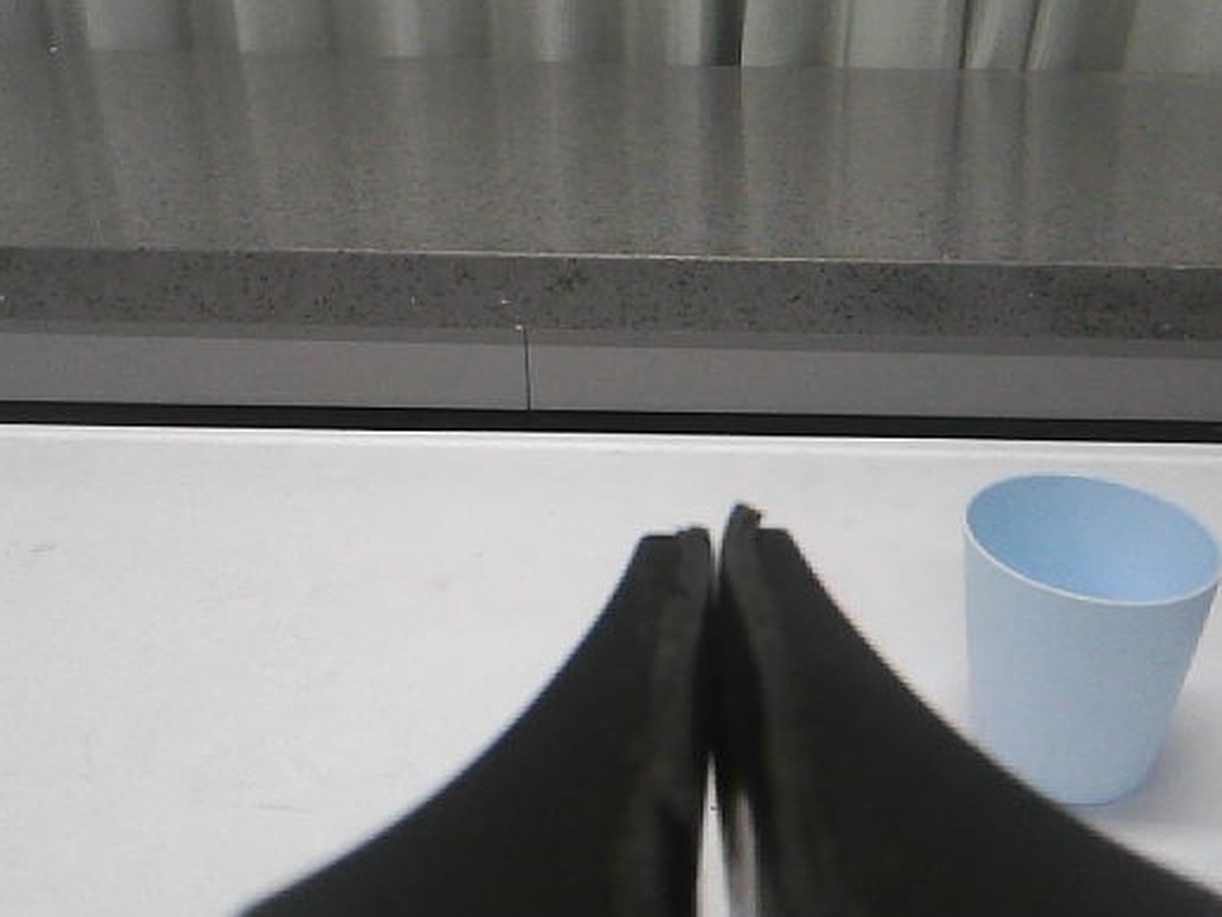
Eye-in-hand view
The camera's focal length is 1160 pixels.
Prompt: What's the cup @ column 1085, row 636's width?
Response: approx. 6.8cm

